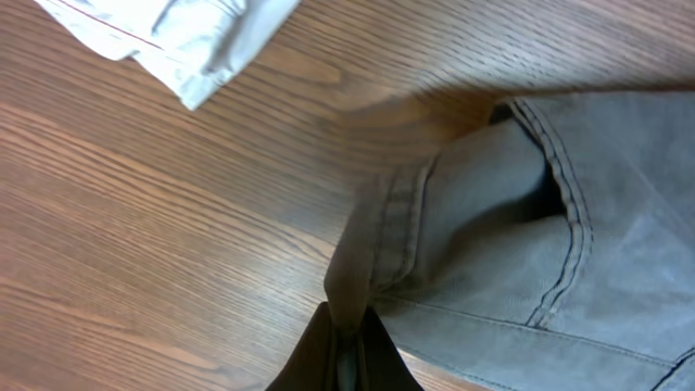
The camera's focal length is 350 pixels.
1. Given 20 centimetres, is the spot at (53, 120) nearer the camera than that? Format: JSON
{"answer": false}
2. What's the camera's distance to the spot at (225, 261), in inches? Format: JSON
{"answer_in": 11.5}
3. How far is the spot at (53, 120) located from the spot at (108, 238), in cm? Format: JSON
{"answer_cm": 10.2}
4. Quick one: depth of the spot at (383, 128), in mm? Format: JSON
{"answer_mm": 246}
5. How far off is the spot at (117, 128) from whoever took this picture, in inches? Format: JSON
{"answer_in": 10.5}
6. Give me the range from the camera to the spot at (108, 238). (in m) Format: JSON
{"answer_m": 0.298}
